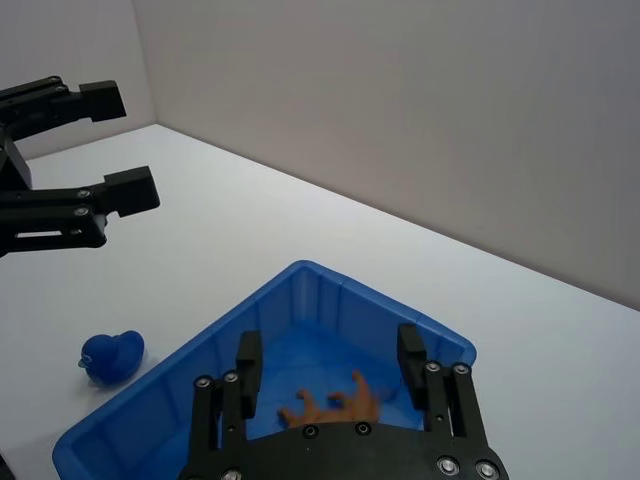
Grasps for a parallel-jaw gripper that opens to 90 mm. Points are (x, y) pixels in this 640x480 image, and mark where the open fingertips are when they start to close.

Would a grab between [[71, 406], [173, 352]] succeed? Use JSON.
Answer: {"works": false, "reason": "slips"}

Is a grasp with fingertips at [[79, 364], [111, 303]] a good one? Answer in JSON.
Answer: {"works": false, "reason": "finger_hits_object"}

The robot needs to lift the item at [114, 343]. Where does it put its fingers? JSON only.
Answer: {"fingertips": [[64, 386], [162, 336]]}

